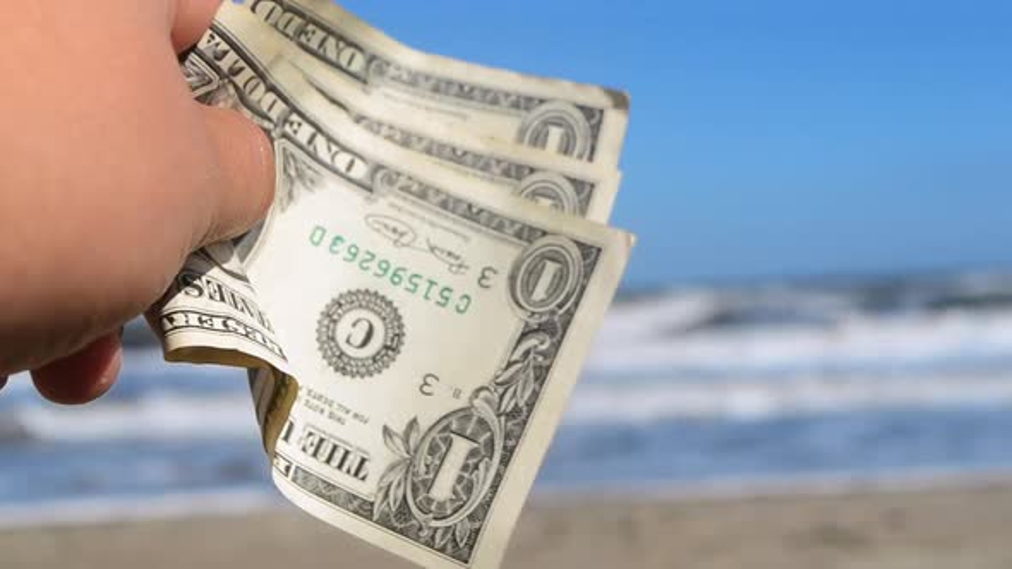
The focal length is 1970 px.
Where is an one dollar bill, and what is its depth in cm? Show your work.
Location: (421, 129)
Opposite edges: (204, 40), (613, 204)
Span in pixels = √((613 − 204)² + (204 − 40)²) = 441 px
Real span ≈ 8.1 cm
Distance from the camera = focal length × real span / span in pixels = 1970 × 8.1 / 441 = 36.2 cm
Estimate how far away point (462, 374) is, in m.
0.348
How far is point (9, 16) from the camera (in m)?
0.233
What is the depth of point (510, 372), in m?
0.359
